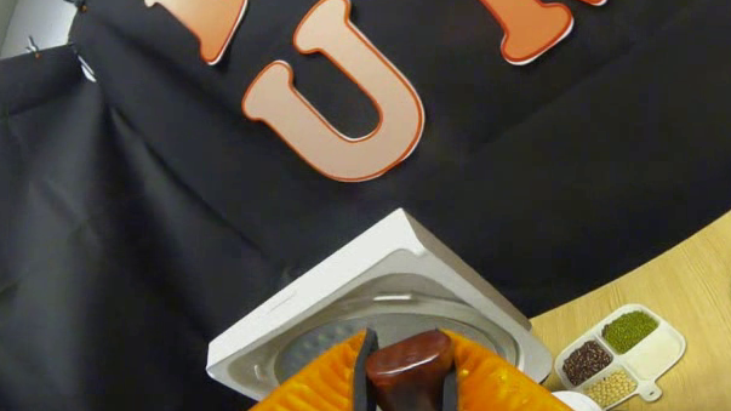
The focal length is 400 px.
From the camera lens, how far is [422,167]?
27.09 inches

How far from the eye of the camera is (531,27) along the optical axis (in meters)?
0.477

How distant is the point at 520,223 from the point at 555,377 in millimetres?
328

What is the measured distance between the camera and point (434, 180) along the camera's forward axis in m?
0.693

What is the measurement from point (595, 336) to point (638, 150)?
339 millimetres

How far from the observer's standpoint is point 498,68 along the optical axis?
0.536 metres

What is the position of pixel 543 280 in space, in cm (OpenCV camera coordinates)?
(36.0, 18.5, 73.4)

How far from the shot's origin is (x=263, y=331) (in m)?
0.269

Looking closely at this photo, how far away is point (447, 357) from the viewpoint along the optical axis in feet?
0.369

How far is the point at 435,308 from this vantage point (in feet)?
0.890

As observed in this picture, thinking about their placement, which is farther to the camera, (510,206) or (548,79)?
(510,206)

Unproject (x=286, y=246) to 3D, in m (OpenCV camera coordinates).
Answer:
(-0.188, 0.114, 0.921)

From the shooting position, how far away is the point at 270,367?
1.013 feet

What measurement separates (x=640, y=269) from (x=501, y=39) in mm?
474

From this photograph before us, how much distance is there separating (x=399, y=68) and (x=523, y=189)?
316 mm

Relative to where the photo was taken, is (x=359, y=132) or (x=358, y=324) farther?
(x=359, y=132)

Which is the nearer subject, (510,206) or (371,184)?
(510,206)
